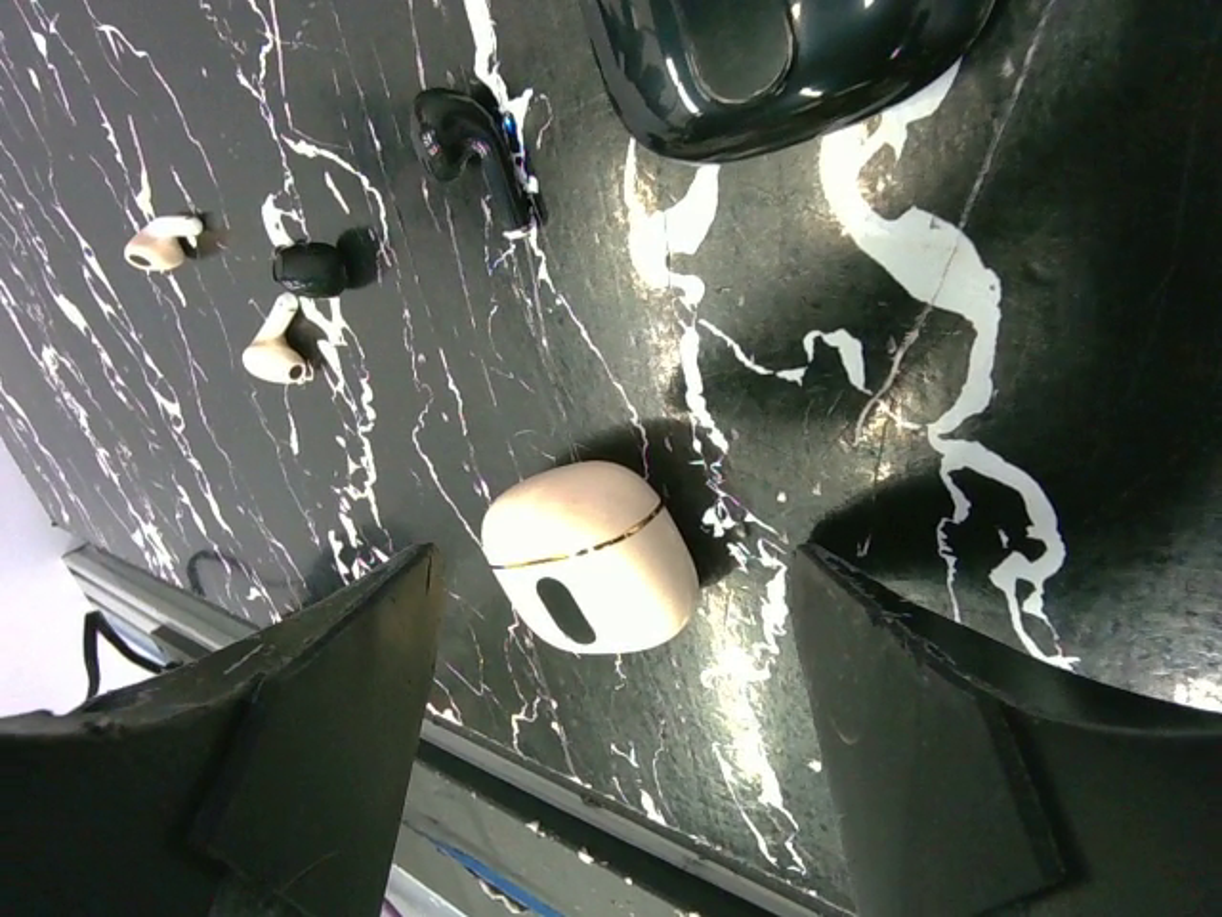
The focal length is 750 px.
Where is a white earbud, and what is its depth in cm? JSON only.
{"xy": [155, 249], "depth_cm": 24.0}
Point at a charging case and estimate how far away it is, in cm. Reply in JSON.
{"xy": [587, 554], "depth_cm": 15.6}
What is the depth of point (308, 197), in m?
0.196
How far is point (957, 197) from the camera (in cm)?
10.4
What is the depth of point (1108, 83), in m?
0.089
